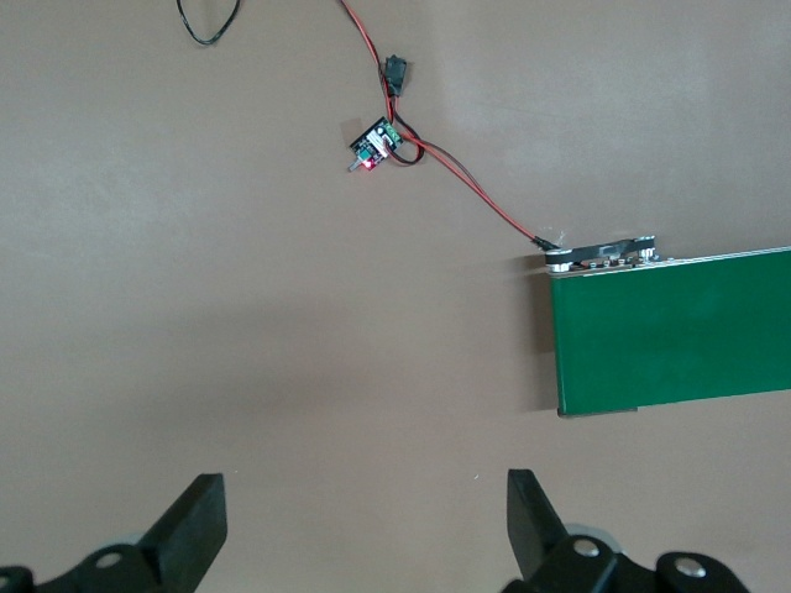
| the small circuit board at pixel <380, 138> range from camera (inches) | 20.2 |
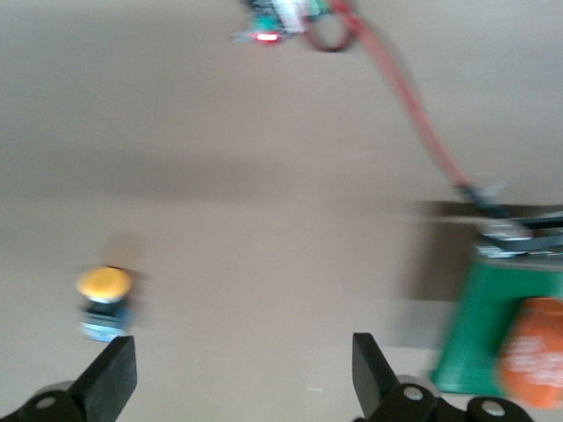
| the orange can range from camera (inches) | 11.9 |
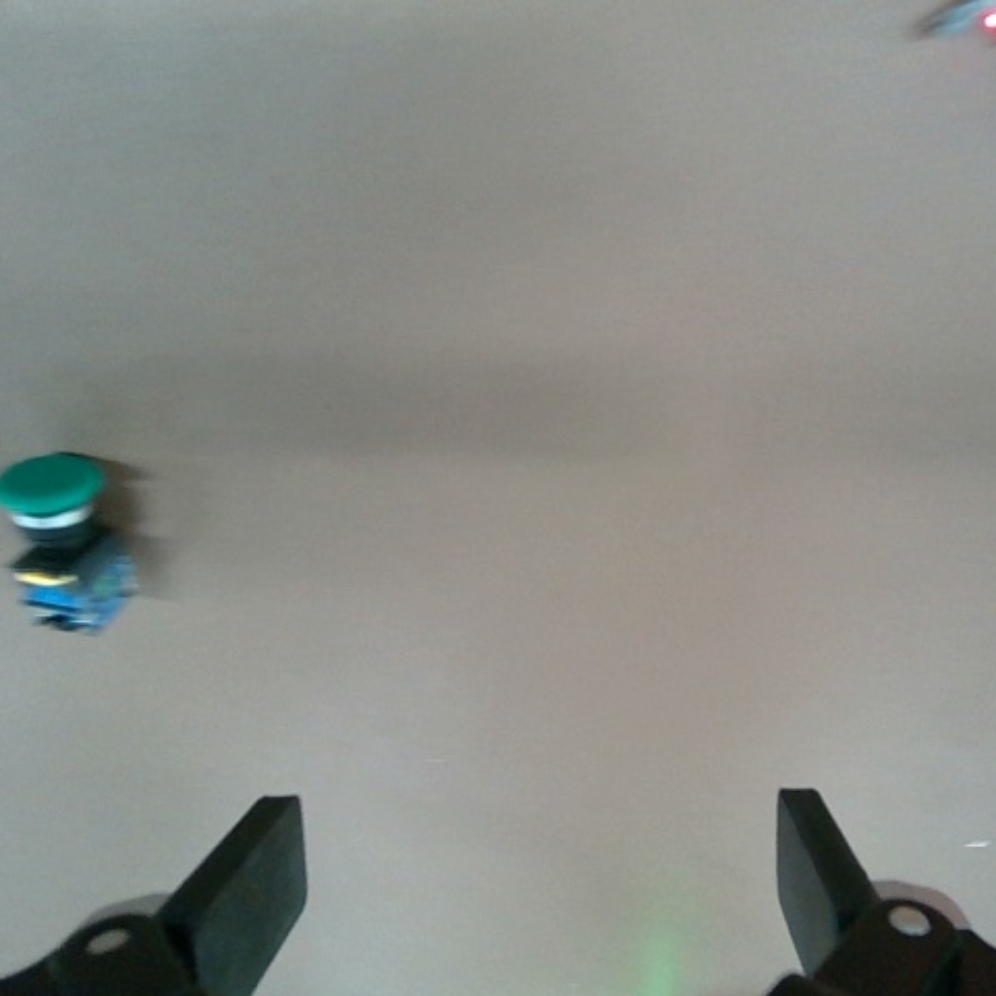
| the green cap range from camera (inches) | 13.3 |
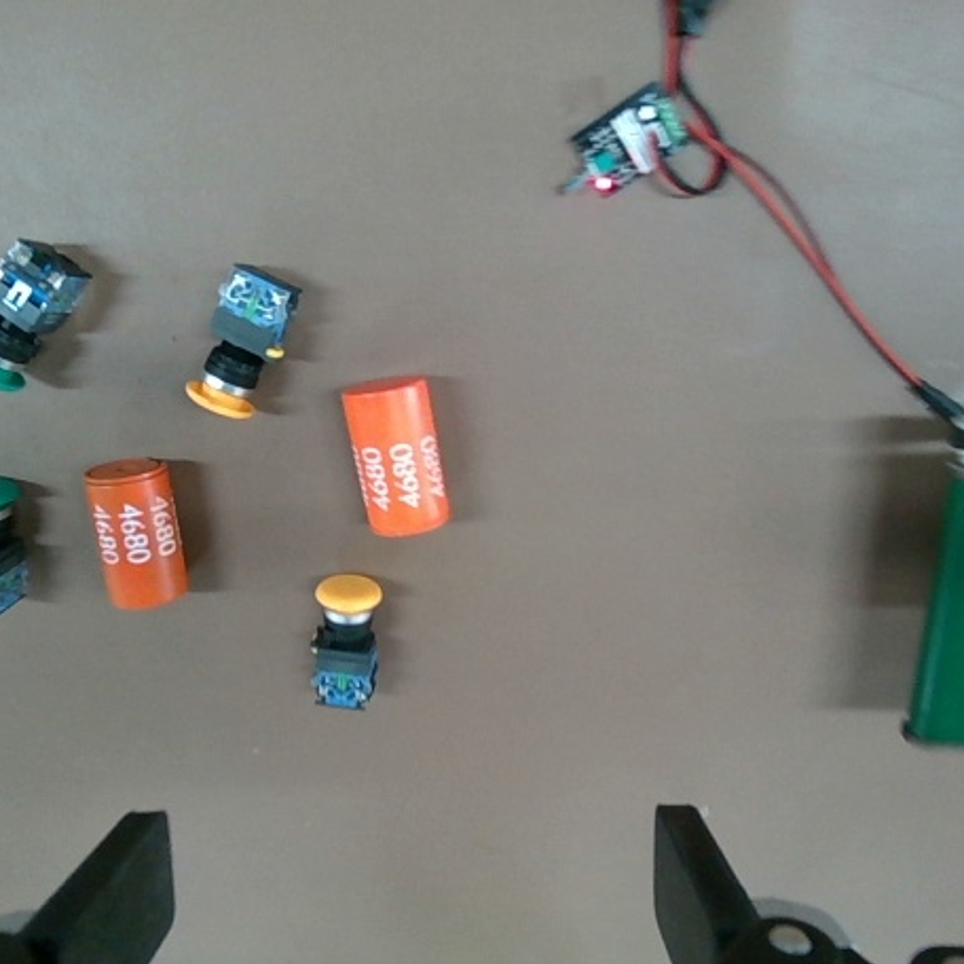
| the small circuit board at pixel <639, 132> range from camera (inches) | 15.9 |
